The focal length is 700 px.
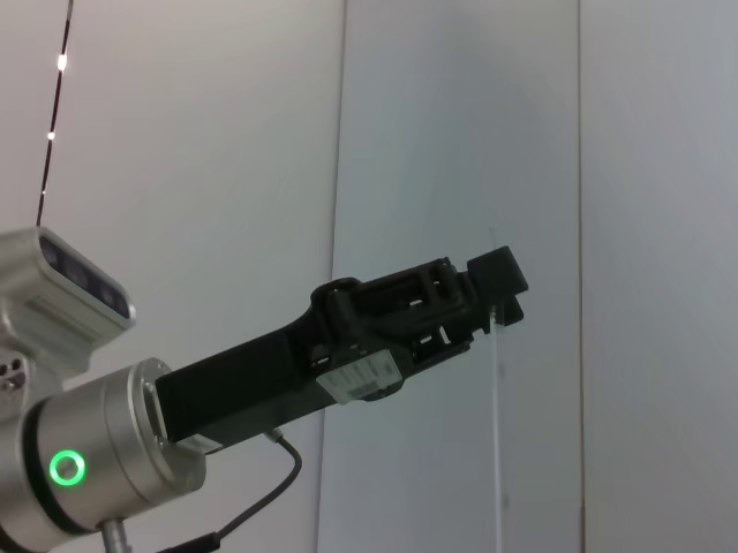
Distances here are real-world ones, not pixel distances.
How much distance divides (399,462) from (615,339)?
30.3 cm

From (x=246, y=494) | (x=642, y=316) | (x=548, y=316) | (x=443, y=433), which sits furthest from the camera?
(x=246, y=494)

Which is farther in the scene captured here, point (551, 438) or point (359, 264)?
point (359, 264)

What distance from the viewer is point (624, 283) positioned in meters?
0.583

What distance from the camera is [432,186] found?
798mm

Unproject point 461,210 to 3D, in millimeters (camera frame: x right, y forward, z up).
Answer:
(92, 755, 73)

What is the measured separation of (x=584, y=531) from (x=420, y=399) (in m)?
0.234

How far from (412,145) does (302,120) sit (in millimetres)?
185

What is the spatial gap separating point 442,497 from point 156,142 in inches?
20.47

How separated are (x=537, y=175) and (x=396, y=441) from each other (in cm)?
33.3

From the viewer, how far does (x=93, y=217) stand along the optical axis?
30.96 inches

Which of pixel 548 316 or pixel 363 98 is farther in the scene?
pixel 363 98

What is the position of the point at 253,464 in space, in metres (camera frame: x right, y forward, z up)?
(-0.152, 0.860, -0.229)

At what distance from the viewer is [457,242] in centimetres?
75.2

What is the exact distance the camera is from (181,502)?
80.9 centimetres

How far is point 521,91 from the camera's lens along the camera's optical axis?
705mm

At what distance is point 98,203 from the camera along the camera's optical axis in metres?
0.791

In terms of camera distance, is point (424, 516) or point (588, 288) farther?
point (424, 516)

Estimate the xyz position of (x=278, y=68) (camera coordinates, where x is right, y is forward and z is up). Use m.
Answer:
(-0.131, 0.933, 0.279)

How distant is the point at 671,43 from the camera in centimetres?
58.0

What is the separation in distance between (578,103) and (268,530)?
0.608m

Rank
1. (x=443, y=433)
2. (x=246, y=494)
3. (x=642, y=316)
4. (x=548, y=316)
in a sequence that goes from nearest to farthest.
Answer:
(x=642, y=316), (x=548, y=316), (x=443, y=433), (x=246, y=494)

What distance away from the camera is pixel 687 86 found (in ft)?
1.849
